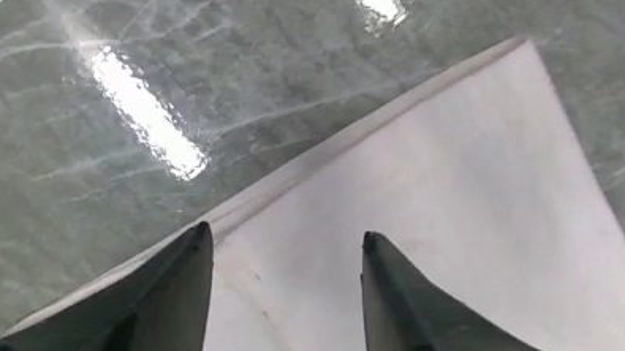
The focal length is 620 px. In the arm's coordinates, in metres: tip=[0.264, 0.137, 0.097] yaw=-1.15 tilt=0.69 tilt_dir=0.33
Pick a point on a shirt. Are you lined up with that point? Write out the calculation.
Shirt: at (473, 196)
Going straight down, the gripper lands at: (281, 171)
Error right in the image ≈ 0.074 m
Error up in the image ≈ -0.010 m
Image right, in the arm's axes = (cos(yaw), sin(yaw)) = (cos(-1.15), sin(-1.15)) = (0.408, -0.913)
Image up, in the arm's axes = (-sin(yaw), cos(yaw)) = (0.913, 0.408)
Move = error right · image right + error up · image up = 0.074 · (0.408, -0.913) + (-0.010) · (0.913, 0.408) = (0.021, -0.072) m
Target = tip + move = (0.264, 0.137) + (0.021, -0.072) = (0.285, 0.065) m
Length of the move = √(0.021² + (-0.072)²) = 0.075 m
Lined up (within 0.02 m)? 0.075 ≥ 0.02, so no
